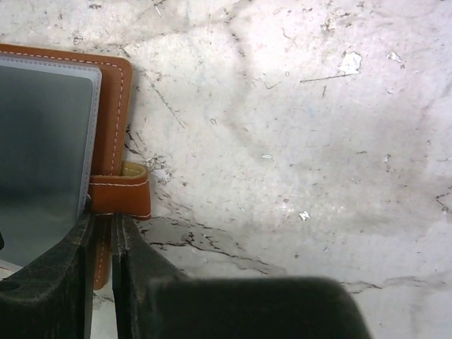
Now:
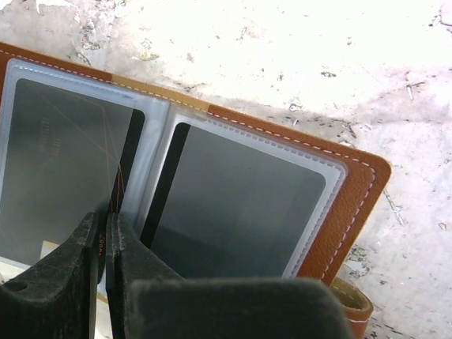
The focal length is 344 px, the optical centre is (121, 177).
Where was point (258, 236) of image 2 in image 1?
[63, 157]
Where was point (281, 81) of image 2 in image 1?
[62, 19]
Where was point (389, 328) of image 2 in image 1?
[200, 225]
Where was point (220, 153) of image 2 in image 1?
[15, 87]
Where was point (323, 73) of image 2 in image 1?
[91, 5]
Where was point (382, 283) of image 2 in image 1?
[185, 184]
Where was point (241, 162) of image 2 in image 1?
[32, 91]
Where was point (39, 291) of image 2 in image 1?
on the gripper
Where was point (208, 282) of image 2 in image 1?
on the gripper
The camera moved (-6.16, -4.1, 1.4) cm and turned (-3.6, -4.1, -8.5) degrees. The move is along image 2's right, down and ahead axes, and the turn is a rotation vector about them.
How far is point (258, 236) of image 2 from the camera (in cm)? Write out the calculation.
Same point in image 1: (63, 157)
Lens distortion: small
Without the rotation = (63, 157) rotated by (3.6, 4.1, 8.5) degrees = (93, 129)
Shift in x = 93 − 258 = -165 px
Pixels from centre = 93 − 121 = -28 px
Depth = (focal length × move right − pixels from centre × move ahead) / shift = (344 × (-6.16) − (-28) × 1.4) / (-165) = (-2119.04 − (-39.2)) / (-165) = -2079.84 / (-165) = 12.6 cm
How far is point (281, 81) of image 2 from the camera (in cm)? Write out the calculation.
Same point in image 1: (62, 19)
Lens distortion: small
Without the rotation = (62, 19) rotated by (3.6, 4.1, 8.5) degrees = (112, -12)
Shift in x = 112 − 281 = -169 px
Pixels from centre = 112 − 121 = -9 px
Depth = (focal length × move right − pixels from centre × move ahead) / shift = (344 × (-6.16) − (-9) × 1.4) / (-169) = (-2119.04 − (-12.6)) / (-169) = -2106.44 / (-169) = 12.5 cm
